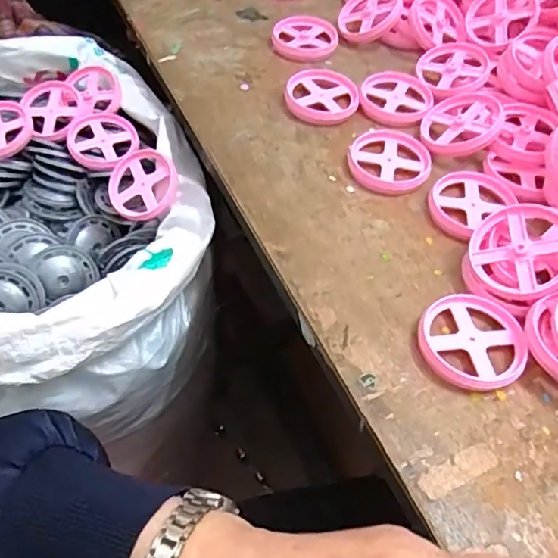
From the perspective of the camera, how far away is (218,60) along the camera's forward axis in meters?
0.529

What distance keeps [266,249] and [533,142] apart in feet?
0.788

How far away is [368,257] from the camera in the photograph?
38.7 cm

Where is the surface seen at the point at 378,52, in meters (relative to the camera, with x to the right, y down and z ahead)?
(0.100, -0.226, 0.549)

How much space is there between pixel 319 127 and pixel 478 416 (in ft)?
0.908

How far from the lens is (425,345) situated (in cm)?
33.6

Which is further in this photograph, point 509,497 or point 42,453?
point 509,497

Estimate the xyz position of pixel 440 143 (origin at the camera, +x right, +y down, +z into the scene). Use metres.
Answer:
(0.132, -0.111, 0.449)

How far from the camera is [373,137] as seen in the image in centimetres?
45.6

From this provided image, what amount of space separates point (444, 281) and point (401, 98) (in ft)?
0.653

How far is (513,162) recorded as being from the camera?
45.0cm

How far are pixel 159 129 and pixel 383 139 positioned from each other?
0.205 m

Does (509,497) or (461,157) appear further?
(461,157)

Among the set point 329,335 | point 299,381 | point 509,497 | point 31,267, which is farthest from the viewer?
point 299,381

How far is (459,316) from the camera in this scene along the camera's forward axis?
1.152ft

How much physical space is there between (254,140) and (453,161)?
0.166 meters

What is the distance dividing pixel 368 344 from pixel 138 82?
0.384m

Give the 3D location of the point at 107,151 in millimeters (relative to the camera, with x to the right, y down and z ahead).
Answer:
(-164, -122, 518)

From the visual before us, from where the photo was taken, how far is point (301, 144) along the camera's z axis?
459 millimetres

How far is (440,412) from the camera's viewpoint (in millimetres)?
320

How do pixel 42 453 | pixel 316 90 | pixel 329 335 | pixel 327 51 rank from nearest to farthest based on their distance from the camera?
pixel 42 453
pixel 329 335
pixel 316 90
pixel 327 51

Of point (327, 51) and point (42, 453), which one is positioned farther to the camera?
point (327, 51)

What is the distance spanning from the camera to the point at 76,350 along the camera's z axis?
0.385 meters
